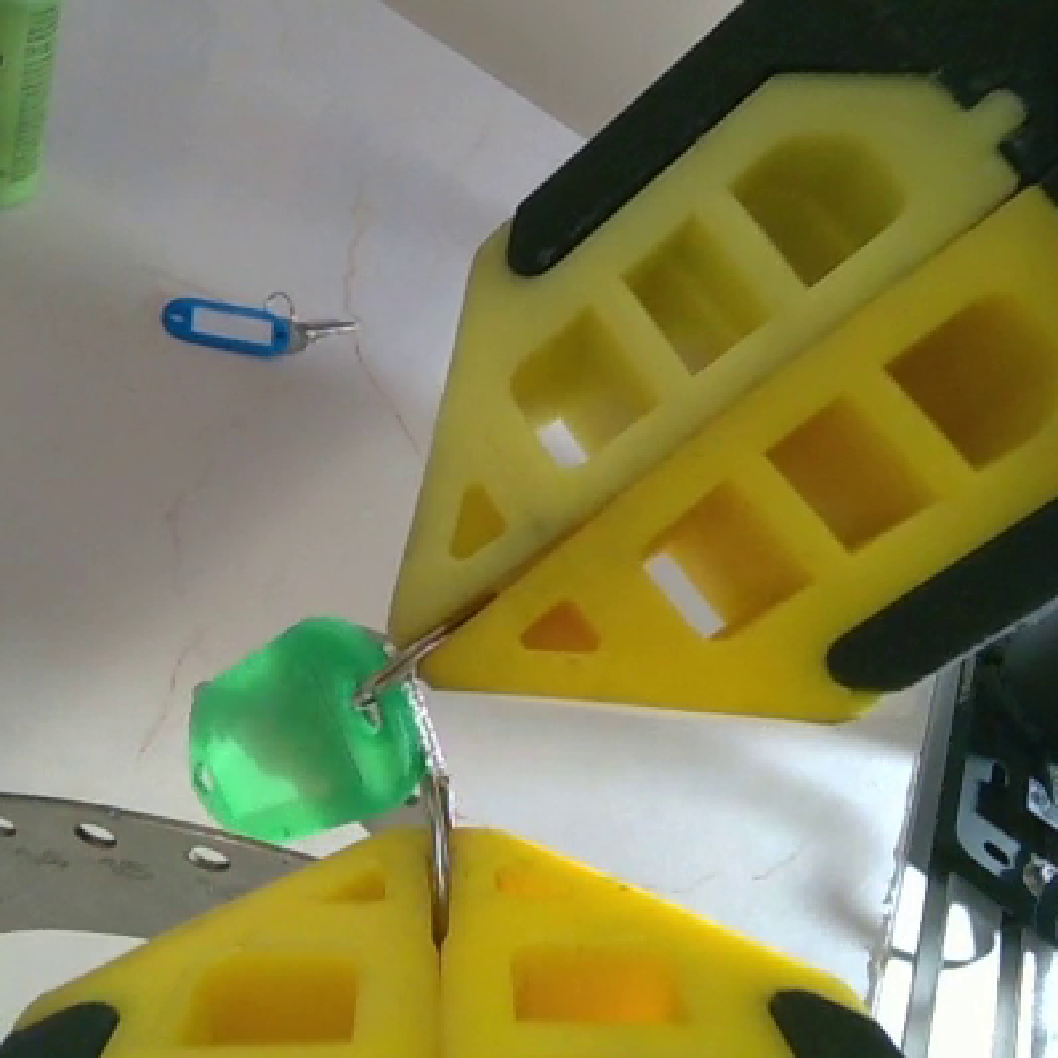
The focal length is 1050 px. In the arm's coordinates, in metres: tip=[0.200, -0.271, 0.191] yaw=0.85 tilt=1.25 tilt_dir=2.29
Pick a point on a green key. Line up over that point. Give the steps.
Green key: at (280, 735)
Spot straight below the gripper: below the picture
Gap right in the picture ≈ -0.016 m
Gap up in the picture ≈ 0.015 m
Picture right, in the arm's axes = (cos(yaw), sin(yaw)) = (cos(0.85), sin(0.85)) = (0.660, 0.751)
Picture up, in the arm's axes = (-sin(yaw), cos(yaw)) = (-0.751, 0.660)
Move = gap right × picture right + gap up × picture up = -0.016 × (0.660, 0.751) + 0.015 × (-0.751, 0.660) = (-0.022, -0.002) m
New position = tip + move = (0.200, -0.271) + (-0.022, -0.002) = (0.178, -0.273) m
Distance to move = √((-0.022)² + (-0.002)²) = 0.022 m
Already lined up (within 0.02 m)? 0.022 ≥ 0.02, so no
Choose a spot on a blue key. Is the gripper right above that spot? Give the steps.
Blue key: at (232, 328)
Spot straight below the gripper: below the picture
Gap right in the picture ≈ -0.019 m
Gap up in the picture ≈ 0.284 m
Picture right, in the arm's axes = (cos(yaw), sin(yaw)) = (cos(0.85), sin(0.85)) = (0.660, 0.751)
Picture up, in the arm's axes = (-sin(yaw), cos(yaw)) = (-0.751, 0.660)
Move = gap right × picture right + gap up × picture up = -0.019 × (0.660, 0.751) + 0.284 × (-0.751, 0.660) = (-0.226, 0.173) m
New position = tip + move = (0.200, -0.271) + (-0.226, 0.173) = (-0.026, -0.098) m
Distance to move = √((-0.226)² + 0.173²) = 0.285 m
Lined up (within 0.02 m)? 0.285 ≥ 0.02, so no
